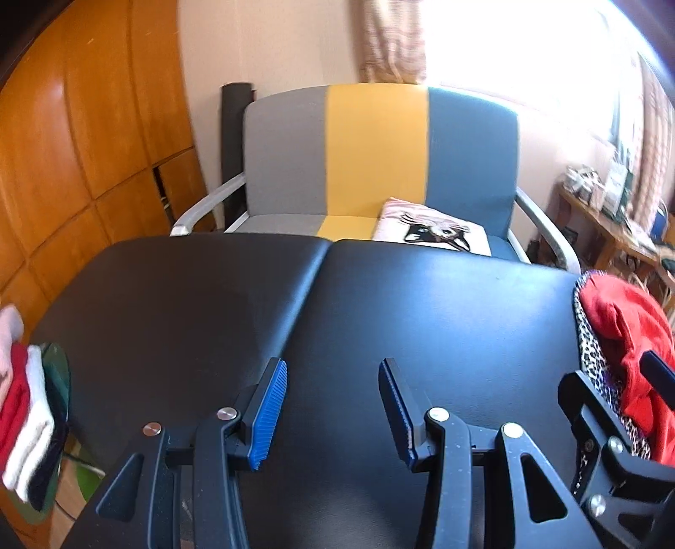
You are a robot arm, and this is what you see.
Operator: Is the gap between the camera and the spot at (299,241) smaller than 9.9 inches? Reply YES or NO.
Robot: NO
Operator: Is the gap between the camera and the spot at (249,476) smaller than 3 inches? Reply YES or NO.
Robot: NO
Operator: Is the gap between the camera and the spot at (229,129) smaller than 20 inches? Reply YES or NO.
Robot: NO
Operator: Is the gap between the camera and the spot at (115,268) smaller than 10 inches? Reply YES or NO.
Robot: NO
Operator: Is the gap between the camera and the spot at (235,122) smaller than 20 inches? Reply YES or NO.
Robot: NO
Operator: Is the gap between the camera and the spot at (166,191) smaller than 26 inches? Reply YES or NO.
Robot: NO
